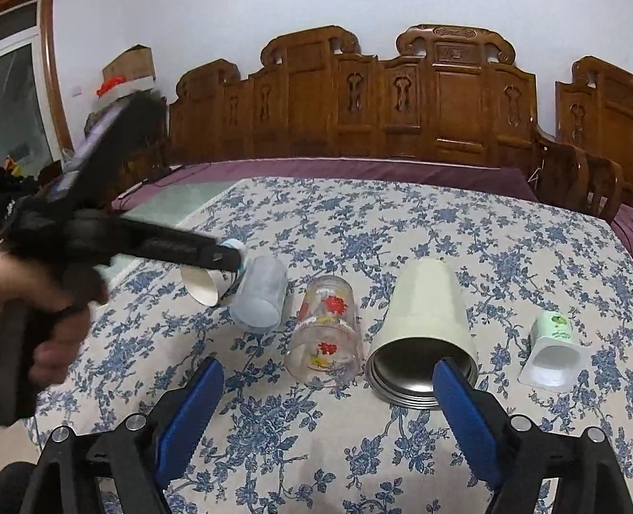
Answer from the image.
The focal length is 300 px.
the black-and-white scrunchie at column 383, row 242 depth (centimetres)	not in this picture
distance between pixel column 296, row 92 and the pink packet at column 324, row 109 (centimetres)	no pink packet in this image
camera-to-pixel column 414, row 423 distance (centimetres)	21.5
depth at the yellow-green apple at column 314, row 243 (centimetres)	not in this picture
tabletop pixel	column 378, row 488
